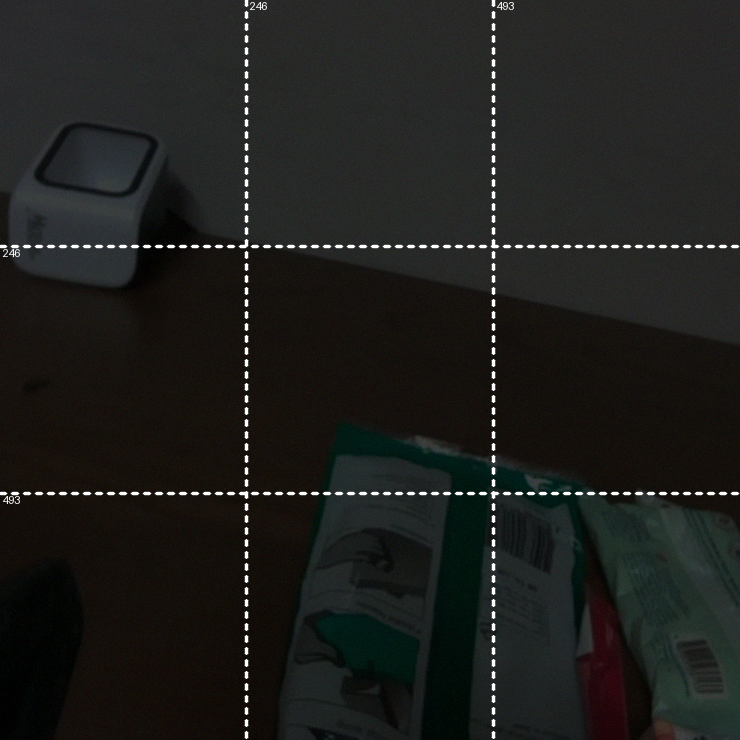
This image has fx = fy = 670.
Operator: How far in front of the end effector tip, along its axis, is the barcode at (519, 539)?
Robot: 18.9 cm
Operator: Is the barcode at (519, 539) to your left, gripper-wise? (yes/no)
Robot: no
